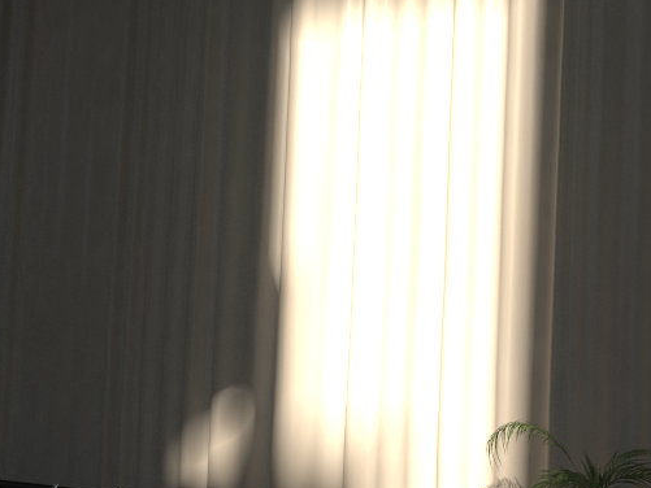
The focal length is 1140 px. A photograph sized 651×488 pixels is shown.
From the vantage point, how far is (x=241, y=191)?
27.1ft

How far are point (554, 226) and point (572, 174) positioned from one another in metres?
0.34

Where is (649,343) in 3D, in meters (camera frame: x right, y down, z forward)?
(1.84, 0.57, 6.60)

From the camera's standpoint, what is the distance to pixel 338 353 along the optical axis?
7.68 meters

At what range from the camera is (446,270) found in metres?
7.32

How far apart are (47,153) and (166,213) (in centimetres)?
137

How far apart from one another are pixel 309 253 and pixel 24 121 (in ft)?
10.1

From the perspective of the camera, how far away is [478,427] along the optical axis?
23.2 feet

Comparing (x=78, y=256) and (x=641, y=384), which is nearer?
(x=641, y=384)

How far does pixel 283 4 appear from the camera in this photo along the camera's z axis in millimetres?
8334

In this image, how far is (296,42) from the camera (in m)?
8.14

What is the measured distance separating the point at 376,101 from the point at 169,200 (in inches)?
72.0

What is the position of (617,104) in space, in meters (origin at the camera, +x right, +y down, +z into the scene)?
(1.70, -0.80, 6.92)

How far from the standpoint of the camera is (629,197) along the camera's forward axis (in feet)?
22.3

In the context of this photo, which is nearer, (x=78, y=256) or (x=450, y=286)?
(x=450, y=286)

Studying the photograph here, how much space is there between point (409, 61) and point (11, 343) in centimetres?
402

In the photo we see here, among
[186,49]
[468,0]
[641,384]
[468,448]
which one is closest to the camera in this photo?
[641,384]

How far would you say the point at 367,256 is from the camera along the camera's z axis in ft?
25.0

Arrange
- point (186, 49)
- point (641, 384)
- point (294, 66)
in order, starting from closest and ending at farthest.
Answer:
point (641, 384)
point (294, 66)
point (186, 49)

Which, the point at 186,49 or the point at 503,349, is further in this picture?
the point at 186,49

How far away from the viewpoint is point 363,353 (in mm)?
7535

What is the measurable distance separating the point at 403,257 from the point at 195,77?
89.9 inches

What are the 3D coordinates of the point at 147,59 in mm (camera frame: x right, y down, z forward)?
(-1369, -1409, 8887)
